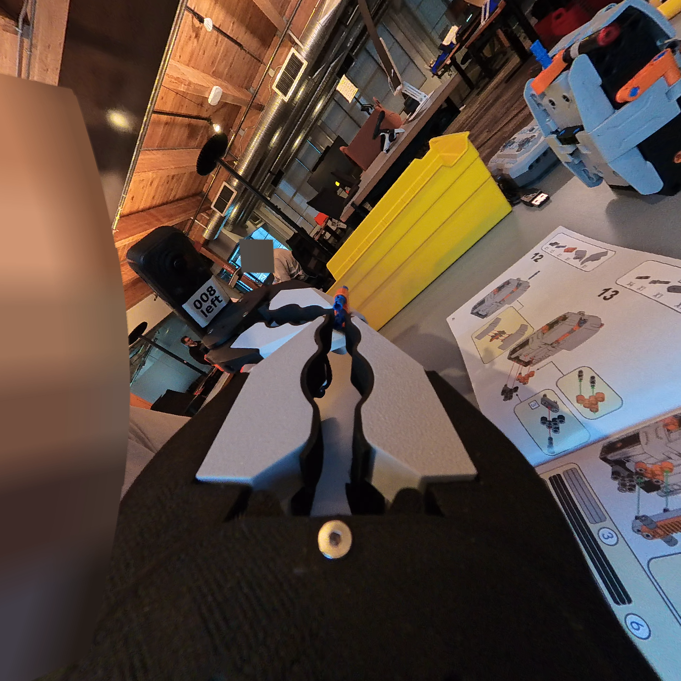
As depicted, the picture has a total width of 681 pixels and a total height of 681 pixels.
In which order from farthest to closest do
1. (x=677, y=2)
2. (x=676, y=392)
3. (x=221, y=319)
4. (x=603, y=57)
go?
1. (x=677, y=2)
2. (x=221, y=319)
3. (x=603, y=57)
4. (x=676, y=392)

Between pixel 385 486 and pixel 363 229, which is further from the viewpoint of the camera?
pixel 363 229

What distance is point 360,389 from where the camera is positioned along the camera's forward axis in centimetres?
10.3

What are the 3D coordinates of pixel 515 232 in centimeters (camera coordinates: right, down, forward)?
(18.6, -11.4, 30.3)

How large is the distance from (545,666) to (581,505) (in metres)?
0.121

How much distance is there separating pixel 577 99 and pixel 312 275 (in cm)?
358.5

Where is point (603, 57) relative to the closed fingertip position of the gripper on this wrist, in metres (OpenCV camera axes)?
(0.145, -0.141, 0.003)

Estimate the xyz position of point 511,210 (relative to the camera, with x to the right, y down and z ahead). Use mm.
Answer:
(201, -153, 335)

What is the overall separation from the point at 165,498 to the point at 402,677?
0.169ft

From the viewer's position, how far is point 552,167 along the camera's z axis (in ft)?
1.043

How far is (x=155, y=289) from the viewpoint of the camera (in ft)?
0.710

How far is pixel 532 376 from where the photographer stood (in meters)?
0.172

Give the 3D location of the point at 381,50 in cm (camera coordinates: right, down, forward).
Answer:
(21.6, -151.4, 149.0)

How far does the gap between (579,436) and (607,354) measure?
44 mm

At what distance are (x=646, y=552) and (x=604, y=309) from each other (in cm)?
11.8

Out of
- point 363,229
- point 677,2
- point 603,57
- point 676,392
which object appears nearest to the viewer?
point 676,392

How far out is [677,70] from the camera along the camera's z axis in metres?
0.151

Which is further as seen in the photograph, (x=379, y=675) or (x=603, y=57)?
(x=603, y=57)

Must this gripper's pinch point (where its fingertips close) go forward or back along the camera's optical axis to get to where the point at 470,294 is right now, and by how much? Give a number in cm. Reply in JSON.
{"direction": "forward", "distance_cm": 14.9}

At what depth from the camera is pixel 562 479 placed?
0.137 m

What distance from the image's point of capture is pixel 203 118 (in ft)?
16.326

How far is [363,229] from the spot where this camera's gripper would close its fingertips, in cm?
43.7

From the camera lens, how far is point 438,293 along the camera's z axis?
36.0 centimetres

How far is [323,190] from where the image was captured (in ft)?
6.970

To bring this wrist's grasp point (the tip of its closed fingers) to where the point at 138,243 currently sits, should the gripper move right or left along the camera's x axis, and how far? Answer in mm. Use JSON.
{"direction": "left", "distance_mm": 143}

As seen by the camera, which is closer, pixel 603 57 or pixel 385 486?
pixel 385 486

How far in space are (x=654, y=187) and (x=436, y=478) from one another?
255 millimetres
